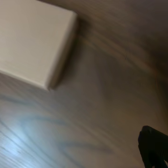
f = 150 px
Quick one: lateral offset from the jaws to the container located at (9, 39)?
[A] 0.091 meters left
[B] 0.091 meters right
[A] 0.091 meters left

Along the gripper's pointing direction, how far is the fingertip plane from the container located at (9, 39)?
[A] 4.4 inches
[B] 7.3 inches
[B] 7.3 inches

